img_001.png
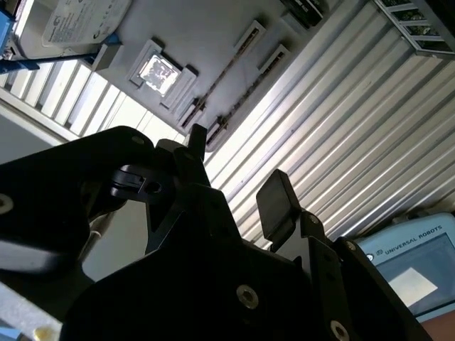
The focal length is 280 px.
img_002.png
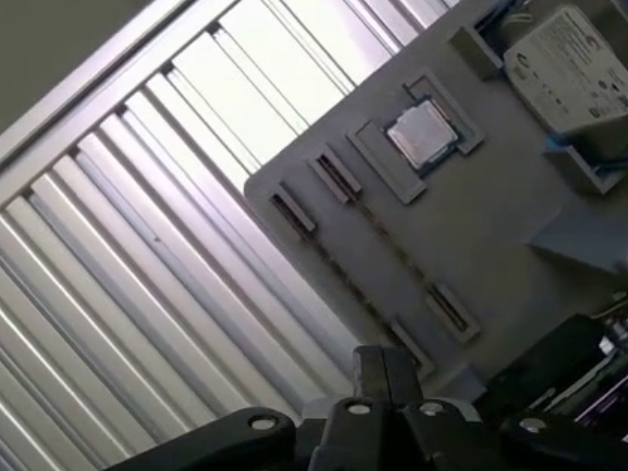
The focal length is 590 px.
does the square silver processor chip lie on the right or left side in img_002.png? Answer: right
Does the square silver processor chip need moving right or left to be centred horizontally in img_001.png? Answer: right
